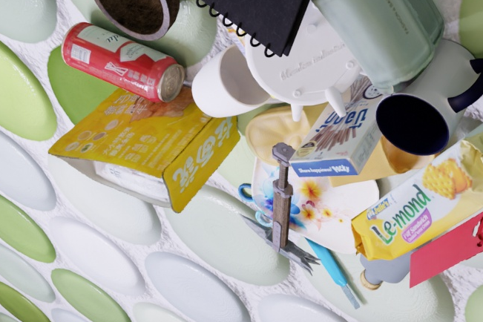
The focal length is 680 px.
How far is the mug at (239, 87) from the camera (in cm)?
85.6
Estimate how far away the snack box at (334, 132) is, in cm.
73.5
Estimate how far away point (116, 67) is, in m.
0.90
